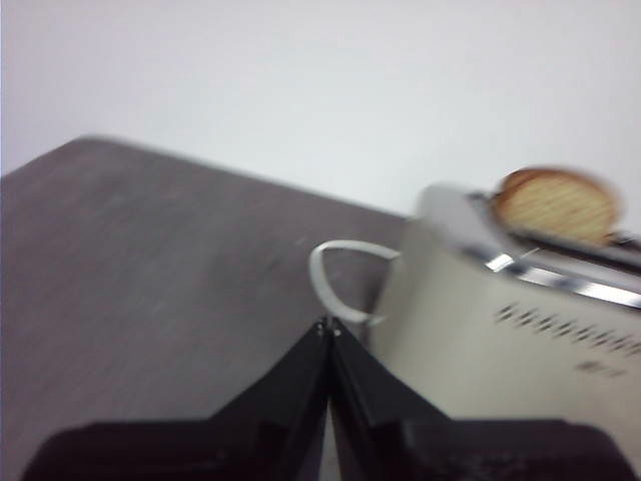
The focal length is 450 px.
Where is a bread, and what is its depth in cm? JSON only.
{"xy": [566, 204], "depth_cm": 36.6}
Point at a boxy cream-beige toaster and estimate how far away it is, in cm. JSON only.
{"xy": [504, 325], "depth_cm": 29.6}
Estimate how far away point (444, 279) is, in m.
0.307
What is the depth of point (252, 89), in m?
0.707
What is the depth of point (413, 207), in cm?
81.9
